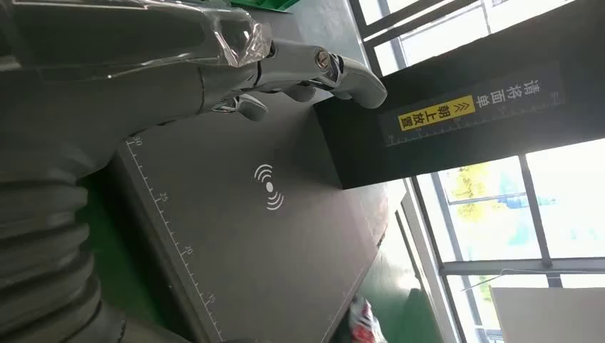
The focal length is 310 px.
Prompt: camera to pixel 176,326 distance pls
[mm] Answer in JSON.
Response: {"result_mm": 240}

